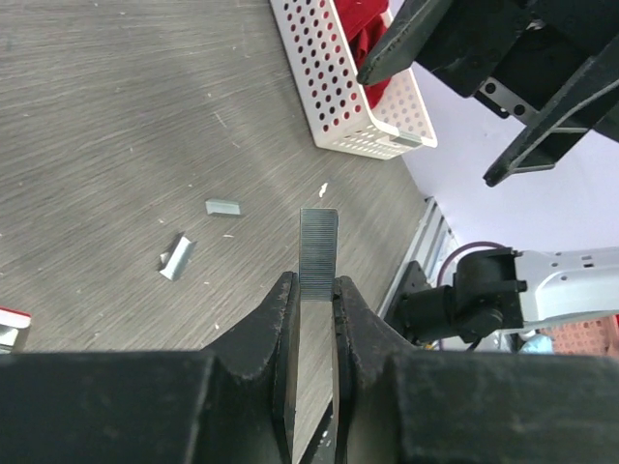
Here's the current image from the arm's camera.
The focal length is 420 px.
The camera sees pixel (x=225, y=159) at a depth of 378 mm.
The camera sees pixel (x=278, y=289) at a depth of 126 mm.
The camera sees pixel (x=224, y=246) at a depth of 345 mm.
The camera sees pixel (x=116, y=317) at a depth of 256 mm.
The camera sees pixel (x=398, y=25) at a depth of 180 mm.
The camera sees pixel (x=35, y=69) at a depth of 269 mm.
Pixel (x=284, y=346) sits 85 mm from the camera.
